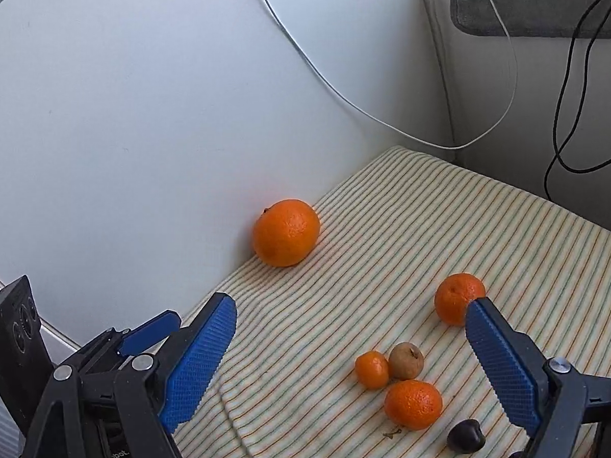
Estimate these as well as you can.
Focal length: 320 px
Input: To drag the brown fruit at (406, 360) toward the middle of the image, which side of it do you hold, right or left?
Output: Left.
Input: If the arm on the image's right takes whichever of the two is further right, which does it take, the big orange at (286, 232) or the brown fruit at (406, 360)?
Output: The brown fruit.
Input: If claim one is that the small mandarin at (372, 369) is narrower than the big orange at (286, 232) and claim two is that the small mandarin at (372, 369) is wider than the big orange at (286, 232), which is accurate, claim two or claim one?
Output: Claim one.
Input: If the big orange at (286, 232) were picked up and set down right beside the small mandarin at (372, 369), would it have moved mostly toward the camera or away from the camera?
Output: Toward the camera.
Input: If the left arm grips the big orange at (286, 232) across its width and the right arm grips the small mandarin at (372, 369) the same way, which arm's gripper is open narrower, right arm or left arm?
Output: Right arm.
